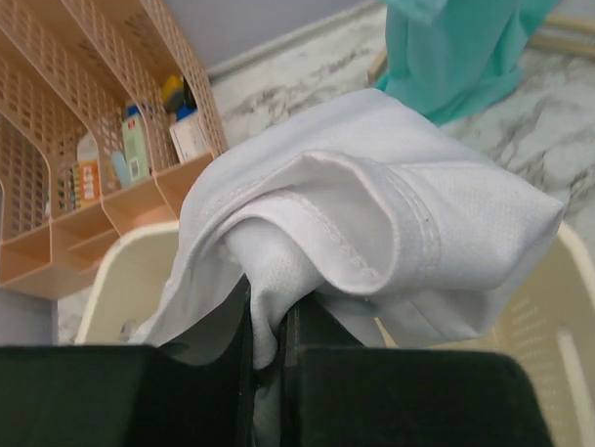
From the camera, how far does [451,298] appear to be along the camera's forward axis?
0.395 ft

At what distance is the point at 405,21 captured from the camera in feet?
1.240

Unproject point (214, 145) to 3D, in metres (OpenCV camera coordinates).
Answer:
(-0.111, -0.104, 0.513)

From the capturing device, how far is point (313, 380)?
31mm

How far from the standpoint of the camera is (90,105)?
0.569 m

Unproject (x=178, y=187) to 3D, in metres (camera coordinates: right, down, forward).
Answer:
(-0.159, -0.048, 0.509)

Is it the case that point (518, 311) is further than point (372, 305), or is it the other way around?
point (518, 311)

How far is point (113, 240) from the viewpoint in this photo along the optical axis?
52.4cm

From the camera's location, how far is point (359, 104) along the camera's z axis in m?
0.146

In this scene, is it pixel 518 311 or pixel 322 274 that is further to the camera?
pixel 518 311

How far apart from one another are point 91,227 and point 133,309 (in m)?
0.234

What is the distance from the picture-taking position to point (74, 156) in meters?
0.622

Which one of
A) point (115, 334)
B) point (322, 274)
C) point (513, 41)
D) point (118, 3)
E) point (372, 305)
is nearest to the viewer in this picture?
point (322, 274)

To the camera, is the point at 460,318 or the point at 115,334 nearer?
the point at 460,318

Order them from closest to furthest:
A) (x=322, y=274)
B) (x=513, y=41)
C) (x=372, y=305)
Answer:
(x=322, y=274)
(x=372, y=305)
(x=513, y=41)

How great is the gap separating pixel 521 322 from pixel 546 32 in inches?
15.88

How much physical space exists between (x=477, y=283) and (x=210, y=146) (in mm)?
438

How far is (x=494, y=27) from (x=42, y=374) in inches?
20.39

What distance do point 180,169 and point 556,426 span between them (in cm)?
45.8

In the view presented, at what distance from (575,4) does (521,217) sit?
62.9 cm

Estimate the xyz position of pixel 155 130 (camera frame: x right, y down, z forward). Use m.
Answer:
(-0.208, -0.136, 0.562)

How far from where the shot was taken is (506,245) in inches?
3.96

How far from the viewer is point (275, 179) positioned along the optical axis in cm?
11.0
